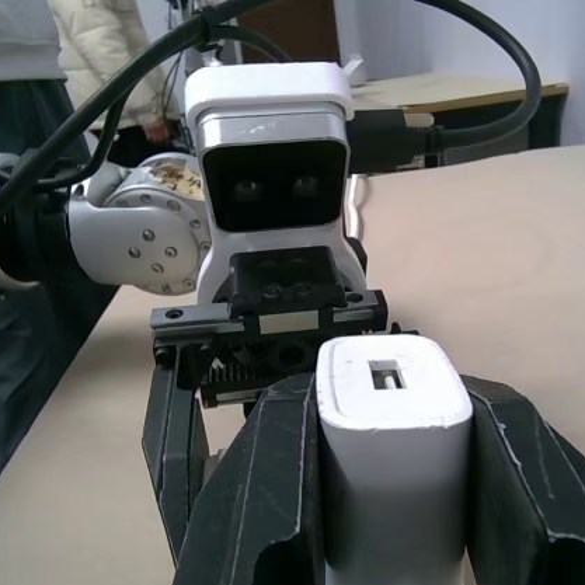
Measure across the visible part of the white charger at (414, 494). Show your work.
Physical size ≈ 1.9 cm
Opposite edges: (329, 496), (464, 493)
Size in the image = √((464 − 329)² + (496 − 493)²) = 135 px
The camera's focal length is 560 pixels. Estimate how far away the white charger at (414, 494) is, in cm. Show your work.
Depth = focal length × physical size / size in the image = 560 × 1.9 / 135 = 7.9 cm
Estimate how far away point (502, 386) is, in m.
0.085
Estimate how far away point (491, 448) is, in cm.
7.1
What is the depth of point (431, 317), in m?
0.311
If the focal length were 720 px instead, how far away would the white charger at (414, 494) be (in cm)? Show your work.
Depth = focal length × physical size / size in the image = 720 × 1.9 / 135 = 10.1 cm
